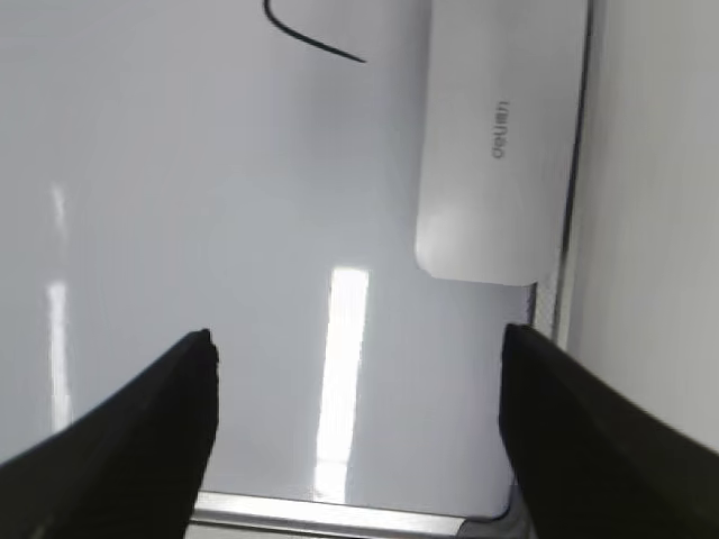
the spot at [106, 226] depth from viewpoint - 28 centimeters
sensor-to-spot at [201, 148] distance - 27 centimeters
depth to the spot at [378, 429] - 29 centimeters
the spot at [214, 109] depth value - 27 centimeters
